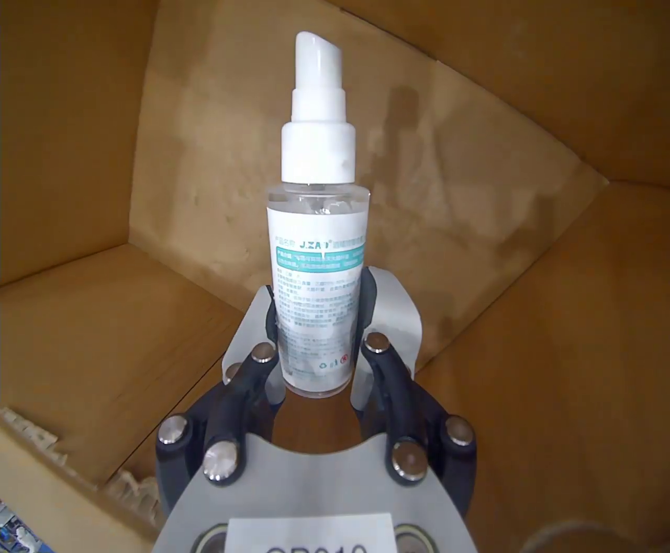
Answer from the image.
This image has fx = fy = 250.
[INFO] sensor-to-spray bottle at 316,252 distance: 86mm
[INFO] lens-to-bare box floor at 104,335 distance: 162mm
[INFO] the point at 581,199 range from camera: 137mm
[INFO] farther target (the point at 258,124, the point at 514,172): the point at 258,124
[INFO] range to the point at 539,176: 138mm
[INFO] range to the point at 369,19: 126mm
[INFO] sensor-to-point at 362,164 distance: 160mm
